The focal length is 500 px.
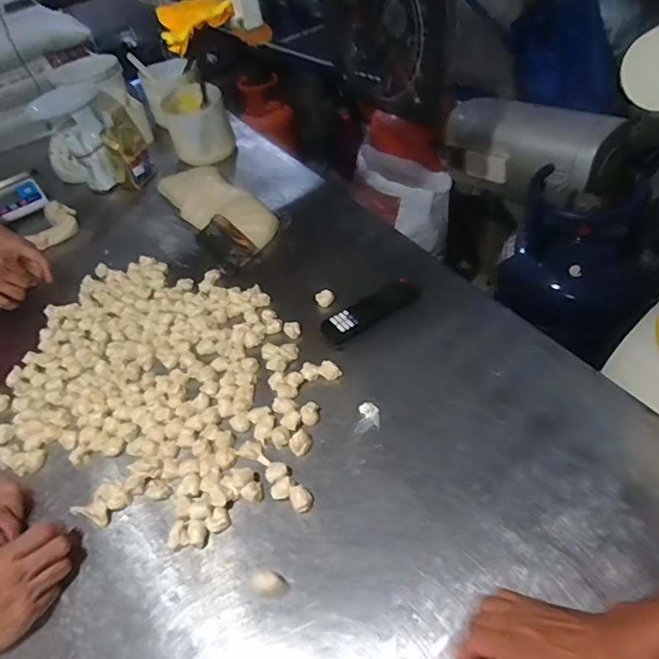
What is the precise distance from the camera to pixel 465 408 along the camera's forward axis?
65.4 centimetres

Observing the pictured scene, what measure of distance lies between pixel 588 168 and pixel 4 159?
150.4cm

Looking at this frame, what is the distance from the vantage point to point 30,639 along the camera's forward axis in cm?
55.4

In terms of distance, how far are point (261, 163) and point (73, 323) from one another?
60.7 centimetres

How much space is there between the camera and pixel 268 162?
4.091 feet

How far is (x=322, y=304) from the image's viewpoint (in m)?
0.835

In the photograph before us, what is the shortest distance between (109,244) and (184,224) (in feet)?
0.537

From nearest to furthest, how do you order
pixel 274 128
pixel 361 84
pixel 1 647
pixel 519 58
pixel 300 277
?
pixel 1 647 < pixel 300 277 < pixel 361 84 < pixel 519 58 < pixel 274 128

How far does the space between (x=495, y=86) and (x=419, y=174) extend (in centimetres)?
34.8

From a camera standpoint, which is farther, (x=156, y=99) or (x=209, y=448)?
(x=156, y=99)

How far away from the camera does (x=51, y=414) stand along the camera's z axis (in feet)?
2.450

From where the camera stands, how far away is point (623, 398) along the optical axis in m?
0.639

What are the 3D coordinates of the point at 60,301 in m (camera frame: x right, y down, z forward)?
(-0.506, -0.052, 0.948)

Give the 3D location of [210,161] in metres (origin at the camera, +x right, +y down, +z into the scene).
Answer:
(-0.295, -0.416, 1.245)

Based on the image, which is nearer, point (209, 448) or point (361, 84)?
point (209, 448)

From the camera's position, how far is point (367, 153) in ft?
4.972

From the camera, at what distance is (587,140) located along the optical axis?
114.3 cm

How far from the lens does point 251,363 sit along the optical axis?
29.95 inches

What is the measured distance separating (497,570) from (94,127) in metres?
1.228

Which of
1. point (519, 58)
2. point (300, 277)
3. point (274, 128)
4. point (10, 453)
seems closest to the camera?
point (10, 453)

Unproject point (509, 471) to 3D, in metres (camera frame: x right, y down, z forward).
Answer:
(0.210, 0.166, 0.587)

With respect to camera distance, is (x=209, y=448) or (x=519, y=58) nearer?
(x=209, y=448)

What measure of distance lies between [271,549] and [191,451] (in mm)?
175
